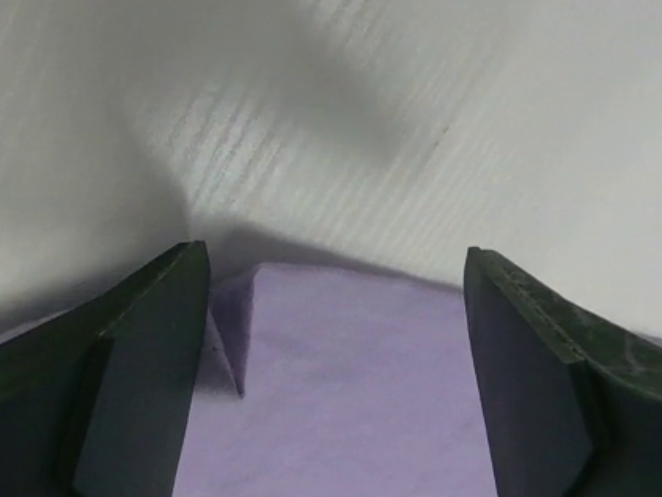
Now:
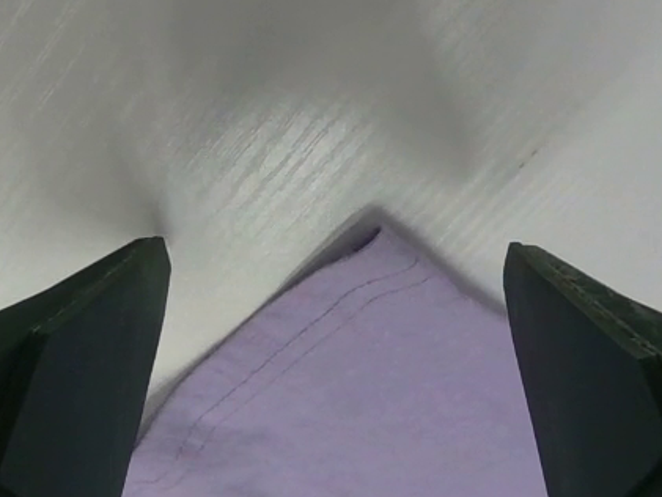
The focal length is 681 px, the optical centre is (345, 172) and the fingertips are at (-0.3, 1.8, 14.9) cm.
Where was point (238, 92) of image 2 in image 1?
[154, 97]
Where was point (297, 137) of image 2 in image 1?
[219, 140]
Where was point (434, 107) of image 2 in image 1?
[339, 103]
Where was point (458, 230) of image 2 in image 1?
[388, 218]
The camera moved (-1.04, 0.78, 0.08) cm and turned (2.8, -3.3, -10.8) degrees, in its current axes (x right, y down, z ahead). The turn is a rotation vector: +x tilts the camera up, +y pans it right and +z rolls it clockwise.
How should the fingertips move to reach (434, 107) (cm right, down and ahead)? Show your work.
Match in image 1: (339, 103)
Lens distortion: small
With the camera's turn undone = (339, 103) rotated by (-2.8, 3.3, 10.8) degrees = (388, 140)
Parallax in x = 388 - 434 = -46 px
Pixels from centre = 388 - 345 = 43 px
Depth = (focal length * move right - pixels from centre * move ahead) / parallax = (681 * (-1.04) - 43 * 0.08) / (-46) = (-708.24 - 3.44) / (-46) = -711.68 / (-46) = 15.5 cm
Right of the camera = (x - centre x) * depth / focal length = (434 - 345) * 15.5 / 681 = 2.0 cm
Down from the camera = (y - centre y) * depth / focal length = (107 - 172) * 15.5 / 681 = -1.5 cm
From the fingertips = (right, down, depth) - fingertips = (2.0, -1.5, 15.5) - (-0.3, 1.8, 14.9) = (2.3, -3.3, 0.6) cm
Between the fingers? no
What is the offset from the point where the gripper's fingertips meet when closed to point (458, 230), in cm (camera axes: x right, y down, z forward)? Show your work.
Match in image 1: (388, 218)
Lens distortion: small
With the camera's turn undone = (388, 218) rotated by (-2.8, 3.3, 10.8) degrees = (415, 263)
Parallax in x = 415 - 458 = -43 px
Pixels from centre = 415 - 345 = 70 px
Depth = (focal length * move right - pixels from centre * move ahead) / parallax = (681 * (-1.04) - 70 * 0.08) / (-43) = (-708.24 - 5.6) / (-43) = -713.84 / (-43) = 16.6 cm
Right of the camera = (x - centre x) * depth / focal length = (458 - 345) * 16.6 / 681 = 2.8 cm
Down from the camera = (y - centre y) * depth / focal length = (230 - 172) * 16.6 / 681 = 1.4 cm
From the fingertips = (right, down, depth) - fingertips = (2.8, 1.4, 16.6) - (-0.3, 1.8, 14.9) = (3.1, -0.4, 1.7) cm
Between the fingers? maybe
